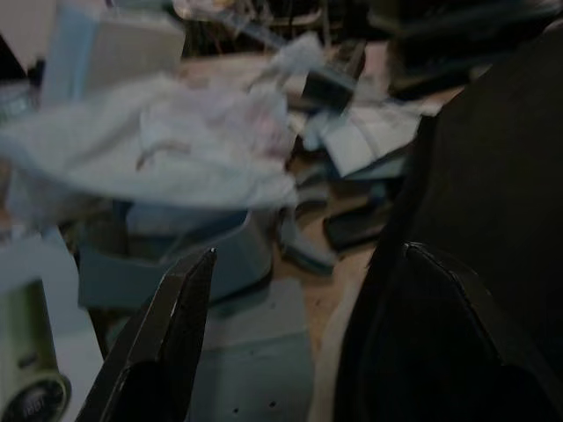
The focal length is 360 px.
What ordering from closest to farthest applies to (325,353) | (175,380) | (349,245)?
(175,380), (325,353), (349,245)

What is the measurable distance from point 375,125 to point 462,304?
238 mm

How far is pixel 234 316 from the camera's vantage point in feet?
0.63

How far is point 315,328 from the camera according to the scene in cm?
18.5

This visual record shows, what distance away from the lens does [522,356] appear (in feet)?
0.21

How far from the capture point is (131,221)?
20.8 centimetres

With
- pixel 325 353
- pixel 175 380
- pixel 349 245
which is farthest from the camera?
pixel 349 245

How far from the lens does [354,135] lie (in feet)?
0.96

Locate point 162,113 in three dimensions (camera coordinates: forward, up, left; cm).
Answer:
(23.2, 6.1, 7.8)

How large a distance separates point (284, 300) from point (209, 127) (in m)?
0.13

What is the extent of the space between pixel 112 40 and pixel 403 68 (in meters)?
0.29

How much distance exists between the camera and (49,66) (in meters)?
0.22

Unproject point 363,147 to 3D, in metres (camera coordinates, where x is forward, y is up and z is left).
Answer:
(0.286, 0.048, -0.065)

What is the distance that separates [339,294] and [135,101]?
6.91 inches

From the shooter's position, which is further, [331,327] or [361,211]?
[361,211]

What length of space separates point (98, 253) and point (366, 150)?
20.3cm

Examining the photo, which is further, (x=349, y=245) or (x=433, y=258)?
(x=349, y=245)

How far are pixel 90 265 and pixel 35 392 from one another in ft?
0.20

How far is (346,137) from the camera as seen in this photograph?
0.962 feet

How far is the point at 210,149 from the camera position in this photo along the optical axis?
0.22m

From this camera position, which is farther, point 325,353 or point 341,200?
point 341,200

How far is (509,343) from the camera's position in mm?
68

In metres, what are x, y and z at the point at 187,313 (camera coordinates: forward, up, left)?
(0.081, -0.024, 0.022)
